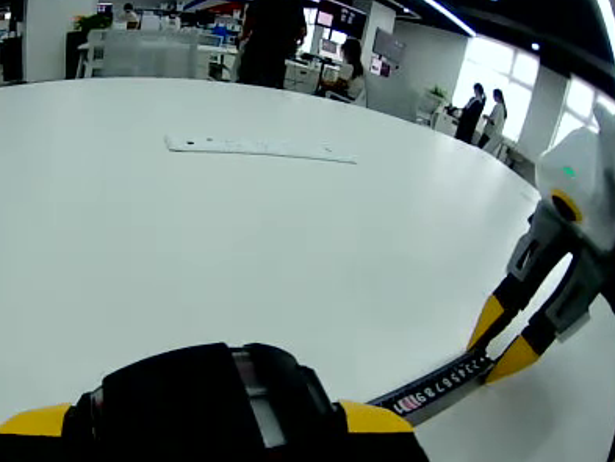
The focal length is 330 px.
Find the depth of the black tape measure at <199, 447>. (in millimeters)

around 57 mm

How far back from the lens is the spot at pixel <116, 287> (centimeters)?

around 17.8 cm

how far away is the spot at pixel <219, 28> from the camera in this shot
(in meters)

around 4.544 m

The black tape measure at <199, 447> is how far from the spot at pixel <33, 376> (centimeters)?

around 12.5 cm

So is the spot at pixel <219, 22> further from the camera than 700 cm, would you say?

no

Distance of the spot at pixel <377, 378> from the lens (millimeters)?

around 189 mm

